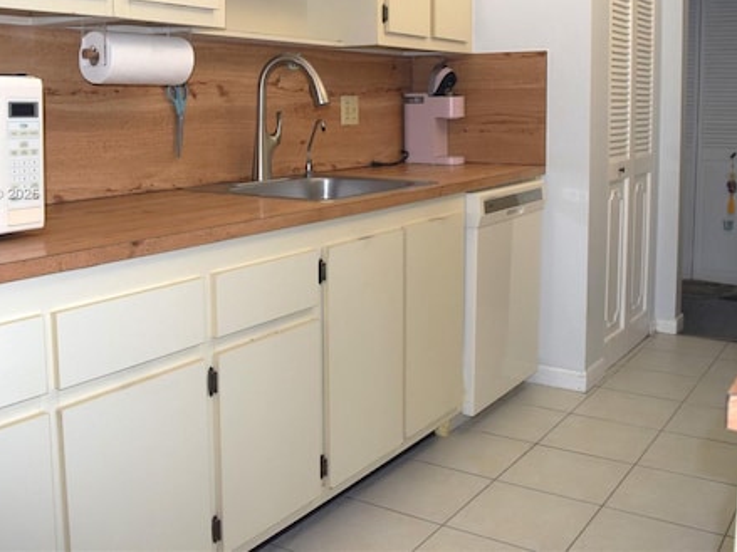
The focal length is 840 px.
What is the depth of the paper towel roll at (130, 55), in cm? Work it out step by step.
Edge pixels: (78, 57), (195, 60)
Physical size ≈ 30.1 cm
Apparent size = sqrt((195 - 78)^2 + (60 - 57)^2) = 117 px
Depth = focal length * physical size / apparent size = 840 * 30.1 / 117 = 216.1 cm
